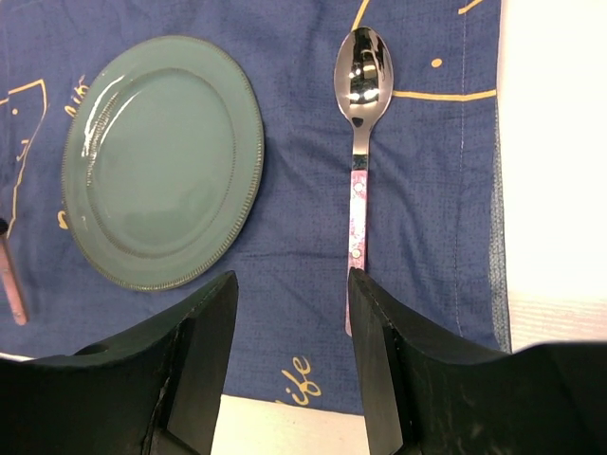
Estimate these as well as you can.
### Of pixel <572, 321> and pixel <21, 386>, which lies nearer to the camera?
pixel <21, 386>

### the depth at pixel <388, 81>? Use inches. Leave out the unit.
9.9

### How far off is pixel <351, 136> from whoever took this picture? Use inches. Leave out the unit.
10.4

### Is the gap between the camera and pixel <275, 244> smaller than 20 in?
yes

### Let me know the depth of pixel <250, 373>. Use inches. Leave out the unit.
11.4

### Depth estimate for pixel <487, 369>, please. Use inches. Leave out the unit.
1.6

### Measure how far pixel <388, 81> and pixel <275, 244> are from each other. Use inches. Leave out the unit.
5.5

